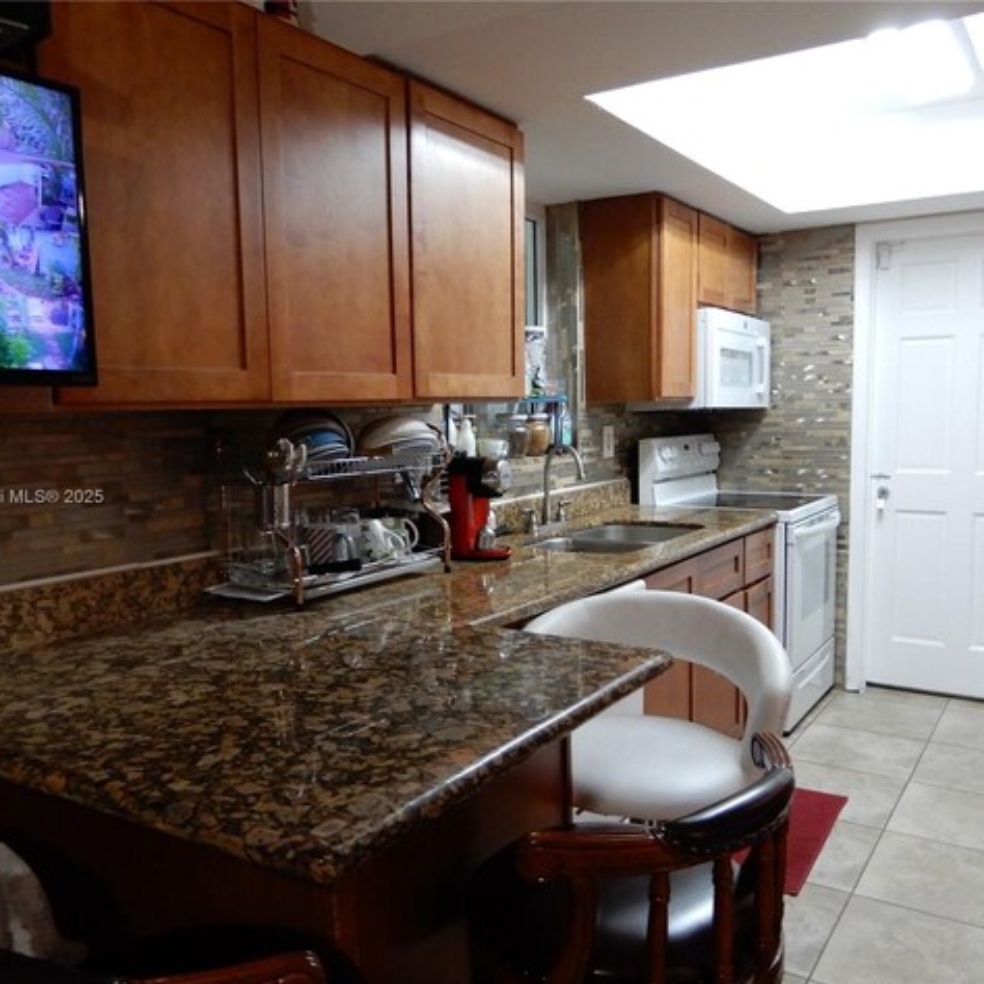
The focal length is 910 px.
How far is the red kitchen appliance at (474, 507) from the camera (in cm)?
258.0
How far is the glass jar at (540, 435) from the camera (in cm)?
313.7
